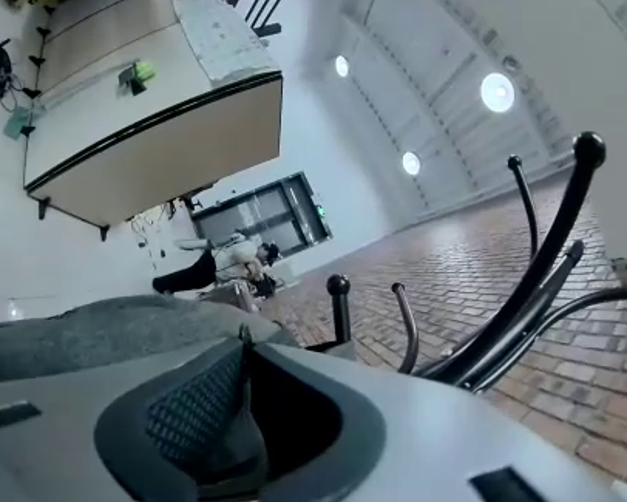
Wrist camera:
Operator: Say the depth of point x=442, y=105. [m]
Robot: It's 3.77 m away.
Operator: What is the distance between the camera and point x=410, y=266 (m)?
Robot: 2.16 m, roughly.
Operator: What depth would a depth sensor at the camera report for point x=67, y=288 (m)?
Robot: 0.98 m.
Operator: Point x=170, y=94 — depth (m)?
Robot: 0.94 m, roughly.
